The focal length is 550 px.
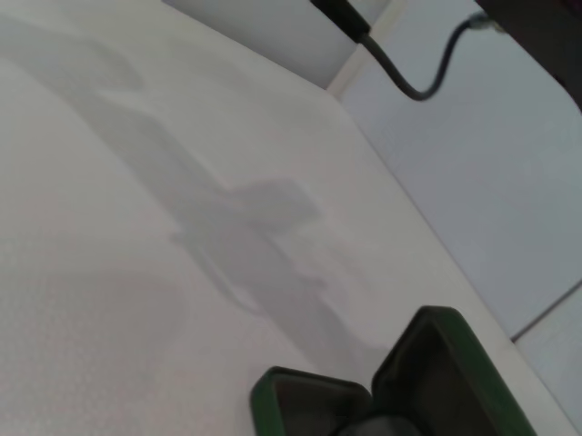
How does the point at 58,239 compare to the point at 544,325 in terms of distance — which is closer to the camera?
the point at 58,239

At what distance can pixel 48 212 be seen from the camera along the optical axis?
0.786ft

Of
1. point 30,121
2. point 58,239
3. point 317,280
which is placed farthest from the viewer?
point 317,280

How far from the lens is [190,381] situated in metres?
0.22

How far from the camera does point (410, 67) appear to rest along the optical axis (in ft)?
1.93

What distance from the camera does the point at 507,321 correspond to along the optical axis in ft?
1.56

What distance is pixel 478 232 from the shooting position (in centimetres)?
50.7

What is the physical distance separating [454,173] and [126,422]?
0.42m

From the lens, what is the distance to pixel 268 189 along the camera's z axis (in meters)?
0.39

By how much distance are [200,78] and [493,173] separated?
27.3 centimetres

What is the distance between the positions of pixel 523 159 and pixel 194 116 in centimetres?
28.6

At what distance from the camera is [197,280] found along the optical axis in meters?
0.27

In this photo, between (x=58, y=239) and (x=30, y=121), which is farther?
(x=30, y=121)

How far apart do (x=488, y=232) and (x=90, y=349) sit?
389 millimetres

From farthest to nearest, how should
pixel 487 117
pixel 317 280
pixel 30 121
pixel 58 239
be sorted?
pixel 487 117
pixel 317 280
pixel 30 121
pixel 58 239

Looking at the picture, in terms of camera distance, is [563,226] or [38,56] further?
[563,226]

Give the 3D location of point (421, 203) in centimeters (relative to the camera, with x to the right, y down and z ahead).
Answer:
(12.6, -1.7, 55.9)

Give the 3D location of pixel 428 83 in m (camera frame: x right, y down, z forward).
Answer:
(0.135, -0.141, 0.570)

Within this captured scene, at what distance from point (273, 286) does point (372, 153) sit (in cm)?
33.7

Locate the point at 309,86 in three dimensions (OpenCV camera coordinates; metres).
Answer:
(0.014, -0.155, 0.641)

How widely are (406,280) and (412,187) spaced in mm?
172

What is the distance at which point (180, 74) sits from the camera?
43.8 cm

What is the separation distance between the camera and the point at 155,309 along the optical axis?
23.7cm
